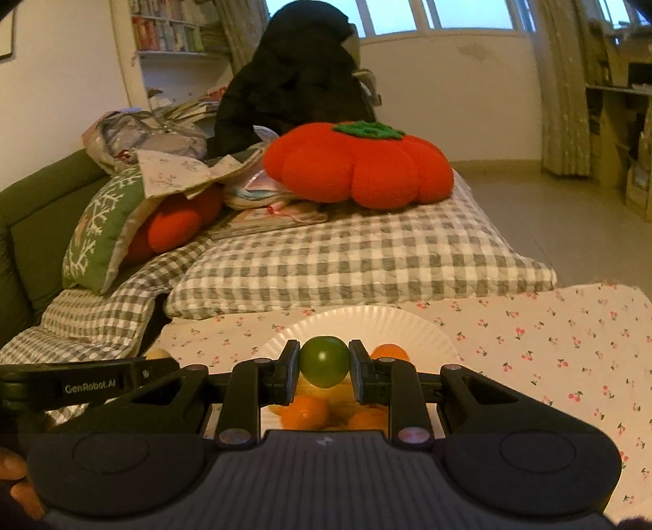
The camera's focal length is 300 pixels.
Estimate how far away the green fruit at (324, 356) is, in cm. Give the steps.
Actual size ~ 2.5 cm
Opposite edges: (324, 335), (324, 388)
Size in the image = 388 - 335 = 53 px
Distance from the camera = focal length * actual size / size in the image = 300 * 2.5 / 53 = 14.2 cm
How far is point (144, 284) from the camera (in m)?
0.47
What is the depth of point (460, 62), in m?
1.52
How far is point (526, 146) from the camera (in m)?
1.68
